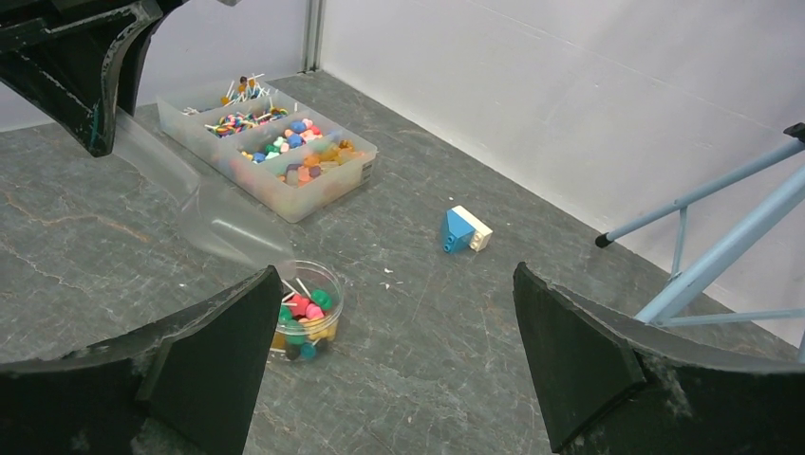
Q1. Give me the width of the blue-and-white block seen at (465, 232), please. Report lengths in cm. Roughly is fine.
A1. Best guess: 6 cm.

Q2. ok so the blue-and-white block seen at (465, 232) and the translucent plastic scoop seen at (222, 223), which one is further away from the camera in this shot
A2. The blue-and-white block.

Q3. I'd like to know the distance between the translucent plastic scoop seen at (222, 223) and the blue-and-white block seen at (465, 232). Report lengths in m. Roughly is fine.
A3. Approximately 0.32 m.

